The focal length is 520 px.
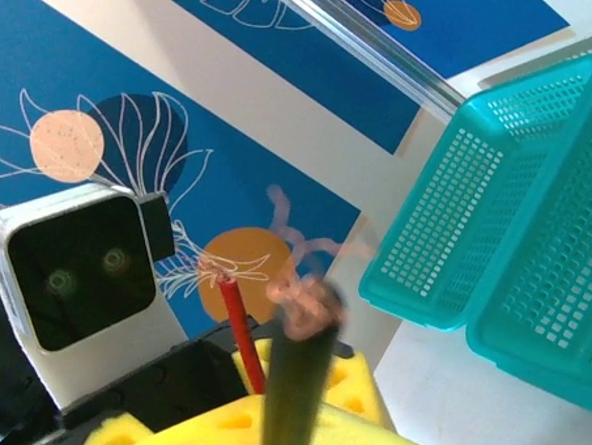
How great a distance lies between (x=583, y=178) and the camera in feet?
1.727

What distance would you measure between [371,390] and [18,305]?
0.334 feet

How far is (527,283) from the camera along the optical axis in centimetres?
51.1

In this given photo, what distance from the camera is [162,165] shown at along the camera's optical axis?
755mm

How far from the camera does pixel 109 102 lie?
73.3 centimetres

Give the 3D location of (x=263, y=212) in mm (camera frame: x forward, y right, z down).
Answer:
(800, -52, -15)

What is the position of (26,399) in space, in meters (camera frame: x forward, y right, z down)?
(0.202, -0.110, 0.072)

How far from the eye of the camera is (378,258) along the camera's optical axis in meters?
0.756

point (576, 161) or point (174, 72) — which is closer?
point (576, 161)

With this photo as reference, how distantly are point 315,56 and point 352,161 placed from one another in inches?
6.91

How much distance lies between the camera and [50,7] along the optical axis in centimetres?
70.8

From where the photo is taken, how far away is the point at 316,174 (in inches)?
32.50

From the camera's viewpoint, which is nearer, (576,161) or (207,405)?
(207,405)

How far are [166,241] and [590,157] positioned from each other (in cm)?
49.5

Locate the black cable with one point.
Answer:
(294, 433)

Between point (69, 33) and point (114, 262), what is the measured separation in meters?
0.675

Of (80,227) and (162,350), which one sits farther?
(162,350)

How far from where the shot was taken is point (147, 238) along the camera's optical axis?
168 millimetres
